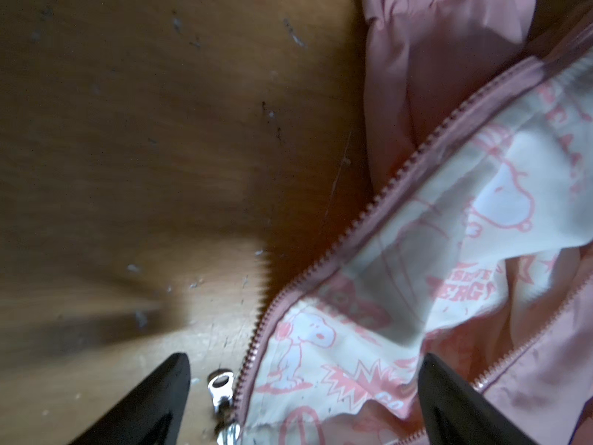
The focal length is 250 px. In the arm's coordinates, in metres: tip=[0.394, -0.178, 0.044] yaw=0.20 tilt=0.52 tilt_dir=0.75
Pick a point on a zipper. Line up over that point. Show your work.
Zipper: pixel (525, 75)
Spot straight below the gripper: (273, 331)
Offset right in the picture: about 0.075 m
Offset up in the picture: about 0.100 m
Picture right, in the arm's axes = (cos(yaw), sin(yaw)) = (cos(0.20), sin(0.20)) = (0.980, 0.199)
Picture up, in the arm's axes = (-sin(yaw), cos(yaw)) = (-0.199, 0.980)
Move = offset right * picture right + offset up * picture up = 0.075 * (0.980, 0.199) + 0.100 * (-0.199, 0.980) = (0.054, 0.113) m
Target = tip + move = (0.394, -0.178) + (0.054, 0.113) = (0.448, -0.065) m
Distance to move = sqrt(0.054^2 + 0.113^2) = 0.125 m
Lined up already (within 0.02 m)? 0.125 >= 0.02, so no
